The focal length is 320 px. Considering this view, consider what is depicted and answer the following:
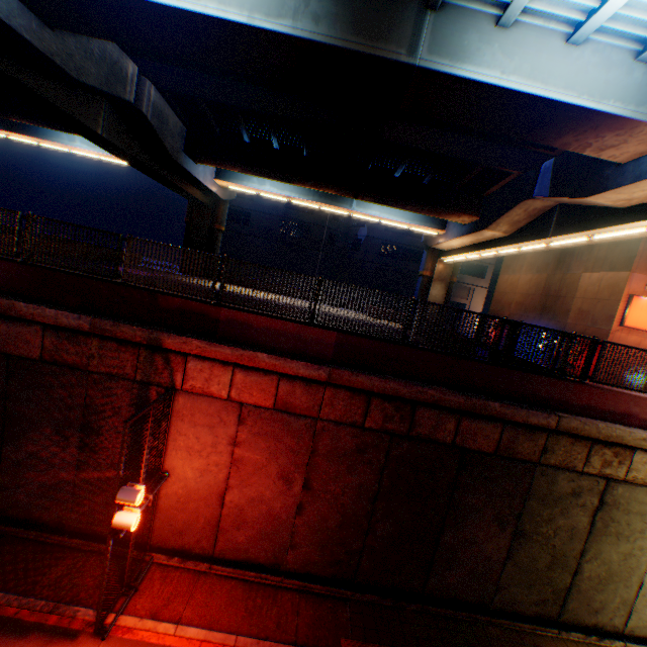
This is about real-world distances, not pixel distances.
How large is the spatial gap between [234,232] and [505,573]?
128 feet

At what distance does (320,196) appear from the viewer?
2416 cm

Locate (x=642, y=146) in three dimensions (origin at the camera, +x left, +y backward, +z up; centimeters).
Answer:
(-889, -902, 494)

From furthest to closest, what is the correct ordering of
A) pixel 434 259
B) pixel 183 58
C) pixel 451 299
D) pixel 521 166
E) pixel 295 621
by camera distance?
pixel 451 299 → pixel 434 259 → pixel 521 166 → pixel 183 58 → pixel 295 621

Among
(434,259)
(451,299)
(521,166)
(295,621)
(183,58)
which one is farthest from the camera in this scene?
(451,299)

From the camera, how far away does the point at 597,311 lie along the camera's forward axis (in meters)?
17.4

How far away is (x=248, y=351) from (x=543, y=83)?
9793mm

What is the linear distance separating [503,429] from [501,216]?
12355 mm

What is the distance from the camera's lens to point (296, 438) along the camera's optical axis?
859 cm

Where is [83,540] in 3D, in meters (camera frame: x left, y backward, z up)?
(6.53, -8.80, -5.90)

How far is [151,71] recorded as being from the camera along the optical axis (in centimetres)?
1489

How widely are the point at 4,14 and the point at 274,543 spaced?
15.6m

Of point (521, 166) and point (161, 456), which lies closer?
point (161, 456)

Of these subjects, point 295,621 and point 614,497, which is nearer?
point 295,621

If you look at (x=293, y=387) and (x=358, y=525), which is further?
(x=358, y=525)

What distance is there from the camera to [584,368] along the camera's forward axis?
862 cm

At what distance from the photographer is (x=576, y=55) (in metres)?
7.84

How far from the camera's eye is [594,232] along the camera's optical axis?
12.5m

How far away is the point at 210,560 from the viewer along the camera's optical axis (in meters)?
9.00

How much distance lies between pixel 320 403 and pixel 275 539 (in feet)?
13.6

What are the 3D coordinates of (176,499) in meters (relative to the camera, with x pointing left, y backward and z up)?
(4.00, -8.80, -4.80)

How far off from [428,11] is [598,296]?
16.9 meters

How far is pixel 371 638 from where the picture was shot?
8.05 meters
